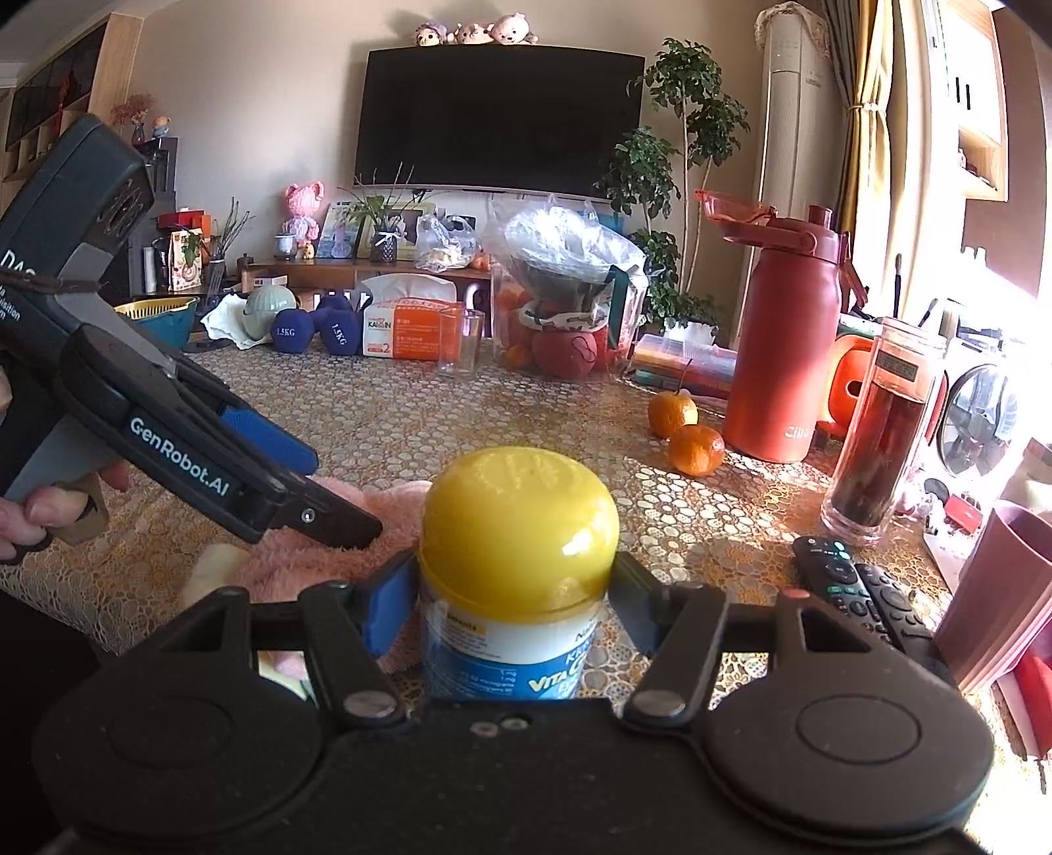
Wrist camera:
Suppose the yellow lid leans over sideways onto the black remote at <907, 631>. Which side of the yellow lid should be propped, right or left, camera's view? right
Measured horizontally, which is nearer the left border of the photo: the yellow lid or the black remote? the yellow lid
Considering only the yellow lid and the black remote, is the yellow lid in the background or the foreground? the foreground
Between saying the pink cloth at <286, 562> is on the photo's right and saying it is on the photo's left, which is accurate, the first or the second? the second
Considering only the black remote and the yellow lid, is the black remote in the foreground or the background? the background
